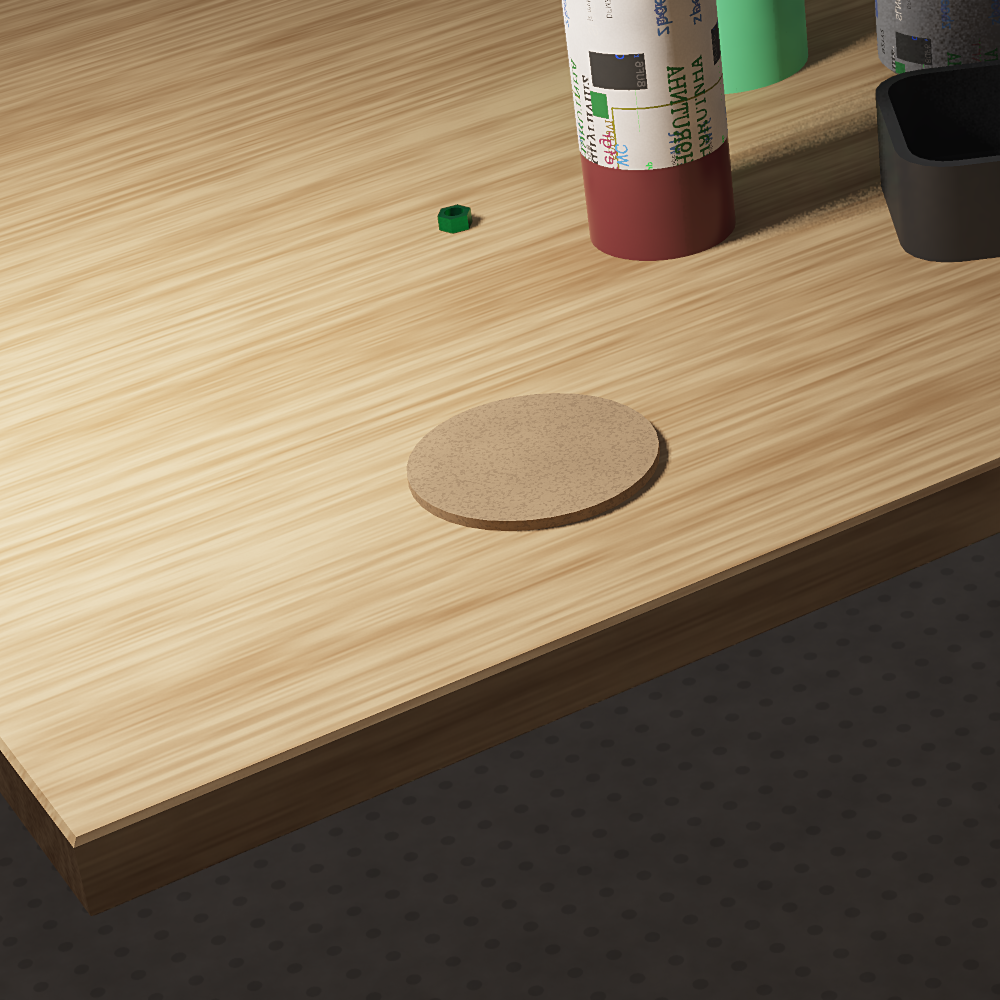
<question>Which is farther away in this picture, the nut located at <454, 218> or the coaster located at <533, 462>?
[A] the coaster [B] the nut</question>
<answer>B</answer>
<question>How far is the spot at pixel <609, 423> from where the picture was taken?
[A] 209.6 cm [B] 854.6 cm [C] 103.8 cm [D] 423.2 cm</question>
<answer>C</answer>
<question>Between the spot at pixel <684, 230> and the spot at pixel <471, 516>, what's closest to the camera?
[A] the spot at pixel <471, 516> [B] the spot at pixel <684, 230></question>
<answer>A</answer>
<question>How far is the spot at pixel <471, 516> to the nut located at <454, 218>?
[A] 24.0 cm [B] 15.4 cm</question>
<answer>A</answer>
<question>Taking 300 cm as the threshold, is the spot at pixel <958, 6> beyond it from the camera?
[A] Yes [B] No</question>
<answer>B</answer>
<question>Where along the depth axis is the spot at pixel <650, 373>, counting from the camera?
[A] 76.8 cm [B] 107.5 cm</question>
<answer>B</answer>
